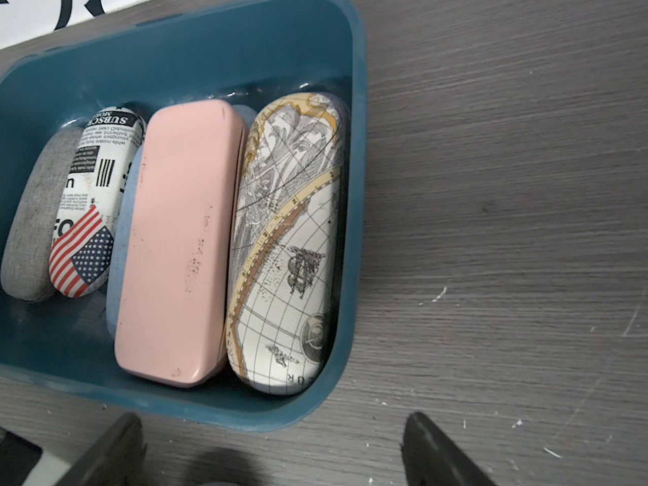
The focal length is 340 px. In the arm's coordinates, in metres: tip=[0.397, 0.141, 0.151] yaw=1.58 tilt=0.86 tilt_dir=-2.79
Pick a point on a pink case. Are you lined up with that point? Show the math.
Pink case: at (170, 344)
Spot straight below the gripper: (360, 391)
Offset right in the image ~ -0.095 m
Offset up in the image ~ 0.024 m
Image right, in the arm's axes = (cos(yaw), sin(yaw)) = (cos(1.58), sin(1.58)) = (-0.009, 1.000)
Image up, in the arm's axes = (-sin(yaw), cos(yaw)) = (-1.000, -0.009)
Move = offset right * image right + offset up * image up = -0.095 * (-0.009, 1.000) + 0.024 * (-1.000, -0.009) = (-0.023, -0.095) m
New position = tip + move = (0.397, 0.141) + (-0.023, -0.095) = (0.374, 0.046) m
Length of the move = sqrt((-0.023)**2 + (-0.095)**2) = 0.098 m
Lined up (within 0.02 m)? 0.098 >= 0.02, so no
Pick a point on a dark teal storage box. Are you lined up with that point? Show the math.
Dark teal storage box: at (274, 45)
Spot straight below the gripper: (360, 391)
Offset right in the image ~ -0.038 m
Offset up in the image ~ 0.222 m
Image right, in the arm's axes = (cos(yaw), sin(yaw)) = (cos(1.58), sin(1.58)) = (-0.009, 1.000)
Image up, in the arm's axes = (-sin(yaw), cos(yaw)) = (-1.000, -0.009)
Move = offset right * image right + offset up * image up = -0.038 * (-0.009, 1.000) + 0.222 * (-1.000, -0.009) = (-0.222, -0.040) m
New position = tip + move = (0.397, 0.141) + (-0.222, -0.040) = (0.175, 0.101) m
Length of the move = sqrt((-0.222)**2 + (-0.040)**2) = 0.226 m
Lined up (within 0.02 m)? 0.226 >= 0.02, so no
